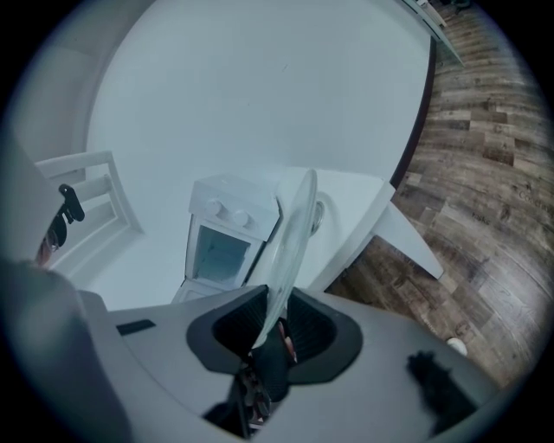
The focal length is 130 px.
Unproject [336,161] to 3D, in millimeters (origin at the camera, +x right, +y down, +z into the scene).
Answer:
(316, -331, 633)

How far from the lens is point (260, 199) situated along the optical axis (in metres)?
0.390

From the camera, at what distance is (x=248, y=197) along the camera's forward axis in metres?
0.349

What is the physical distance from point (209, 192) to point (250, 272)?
0.344 metres

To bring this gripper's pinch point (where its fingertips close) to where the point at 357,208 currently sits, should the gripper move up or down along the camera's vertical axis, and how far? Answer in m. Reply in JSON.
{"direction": "up", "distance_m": 0.069}

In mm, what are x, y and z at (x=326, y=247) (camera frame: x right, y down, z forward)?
(60, 30, 154)

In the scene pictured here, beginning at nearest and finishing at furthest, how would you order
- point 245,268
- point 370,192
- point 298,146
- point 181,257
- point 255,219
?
point 370,192, point 255,219, point 245,268, point 298,146, point 181,257

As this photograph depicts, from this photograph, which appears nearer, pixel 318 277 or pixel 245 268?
pixel 318 277

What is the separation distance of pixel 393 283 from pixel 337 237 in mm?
832

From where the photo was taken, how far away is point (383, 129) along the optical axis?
56.4cm

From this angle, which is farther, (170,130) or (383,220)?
(170,130)

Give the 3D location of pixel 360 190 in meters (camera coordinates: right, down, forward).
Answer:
(0.096, -0.037, 0.135)

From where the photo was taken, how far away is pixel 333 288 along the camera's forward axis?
1.001 m

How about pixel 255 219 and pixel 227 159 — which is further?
pixel 227 159

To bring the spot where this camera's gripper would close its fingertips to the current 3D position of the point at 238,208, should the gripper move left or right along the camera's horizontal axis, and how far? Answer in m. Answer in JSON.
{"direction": "left", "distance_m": 0.094}

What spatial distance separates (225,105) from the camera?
1.522ft

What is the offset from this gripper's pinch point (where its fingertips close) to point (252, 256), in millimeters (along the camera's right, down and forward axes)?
(-82, 65, 333)

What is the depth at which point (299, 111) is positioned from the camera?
0.510m

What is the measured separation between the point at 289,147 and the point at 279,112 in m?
0.180

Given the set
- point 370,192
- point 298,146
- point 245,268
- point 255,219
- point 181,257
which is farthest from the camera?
point 181,257

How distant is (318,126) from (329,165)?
0.209 m

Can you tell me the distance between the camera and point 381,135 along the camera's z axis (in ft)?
1.903

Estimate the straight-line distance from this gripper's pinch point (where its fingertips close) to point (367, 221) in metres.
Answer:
0.117

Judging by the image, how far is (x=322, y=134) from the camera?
1.861 ft

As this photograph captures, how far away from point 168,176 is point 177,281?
615mm

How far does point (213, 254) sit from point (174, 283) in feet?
1.100

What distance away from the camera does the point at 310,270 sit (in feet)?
0.537
